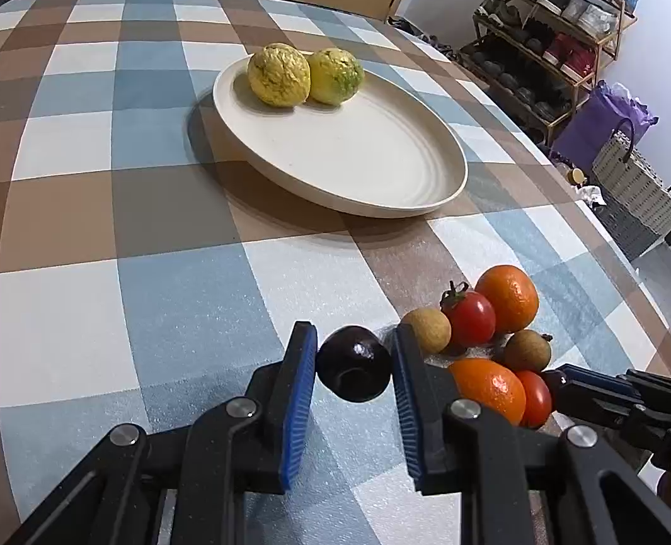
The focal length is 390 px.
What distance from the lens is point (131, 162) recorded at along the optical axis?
0.666 feet

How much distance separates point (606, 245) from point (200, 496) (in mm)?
459

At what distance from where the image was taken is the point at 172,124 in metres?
0.235

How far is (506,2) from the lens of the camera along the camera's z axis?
143.7 centimetres

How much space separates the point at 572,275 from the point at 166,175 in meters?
0.326

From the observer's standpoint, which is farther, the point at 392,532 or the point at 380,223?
the point at 380,223

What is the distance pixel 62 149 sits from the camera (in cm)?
18.7

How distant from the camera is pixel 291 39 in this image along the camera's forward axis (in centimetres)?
39.6

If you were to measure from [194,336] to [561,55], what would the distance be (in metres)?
1.736

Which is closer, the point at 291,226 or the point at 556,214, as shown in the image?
the point at 291,226

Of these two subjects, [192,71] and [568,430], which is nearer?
[568,430]

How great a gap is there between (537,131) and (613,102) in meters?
0.436

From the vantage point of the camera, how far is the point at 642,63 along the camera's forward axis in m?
1.111

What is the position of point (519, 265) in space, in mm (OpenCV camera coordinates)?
(141, -3, 275)

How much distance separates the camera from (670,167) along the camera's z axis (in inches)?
45.39

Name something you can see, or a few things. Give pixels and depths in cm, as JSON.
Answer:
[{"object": "checked cloth", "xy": [68, 317], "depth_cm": 14.0}, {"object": "woven basket", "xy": [637, 179], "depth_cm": 85.0}, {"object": "dark purple round fruit", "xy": [355, 368], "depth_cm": 12.1}, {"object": "shoe rack", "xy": [545, 28], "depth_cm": 130.1}]

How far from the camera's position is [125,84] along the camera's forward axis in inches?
9.62

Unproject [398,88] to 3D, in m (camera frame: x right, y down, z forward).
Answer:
(0.058, -0.171, 0.329)
